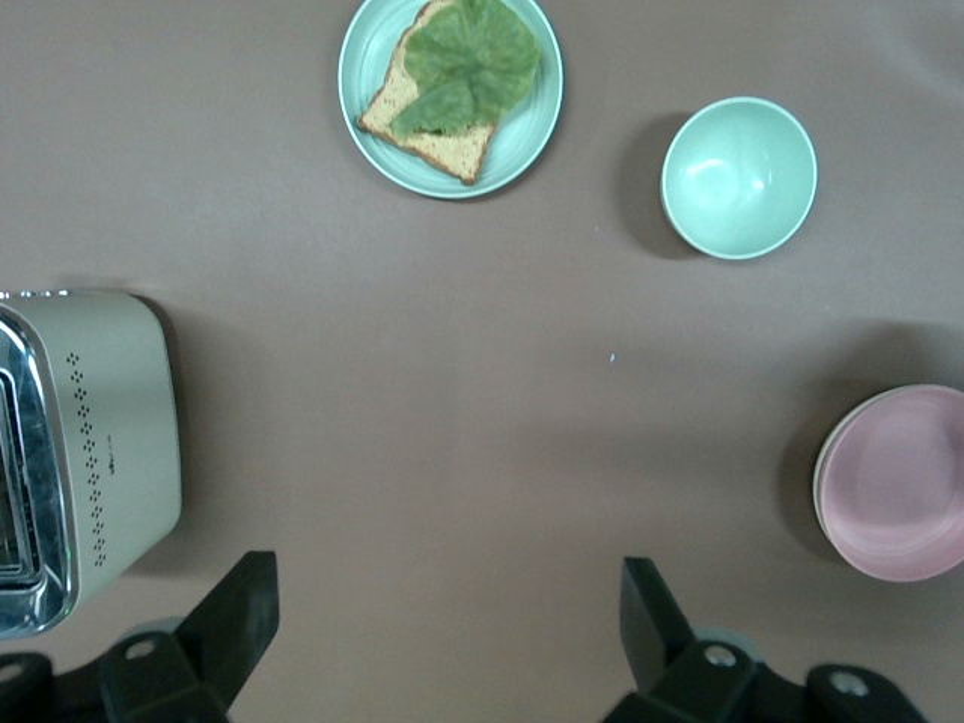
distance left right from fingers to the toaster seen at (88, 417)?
292mm left
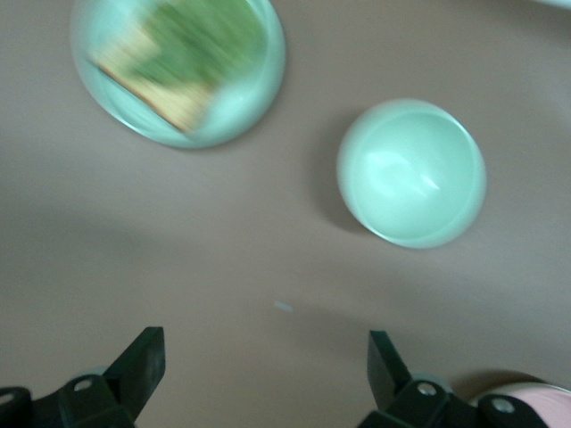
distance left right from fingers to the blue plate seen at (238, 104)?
43mm left
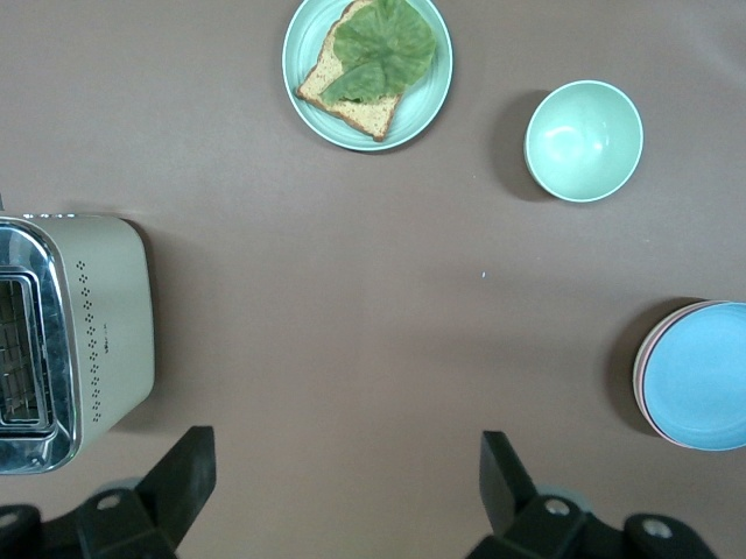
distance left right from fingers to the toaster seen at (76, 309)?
278mm left
